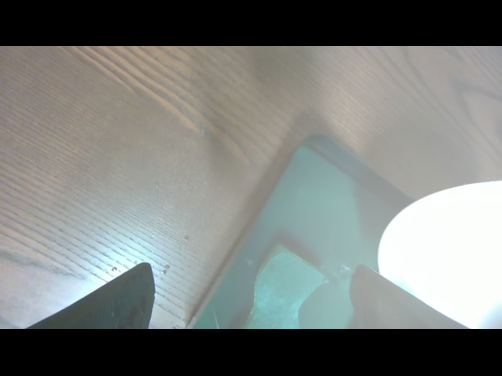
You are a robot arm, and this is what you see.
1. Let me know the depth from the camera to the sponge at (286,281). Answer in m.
0.27 meters
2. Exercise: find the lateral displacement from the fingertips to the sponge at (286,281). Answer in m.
right 0.04 meters
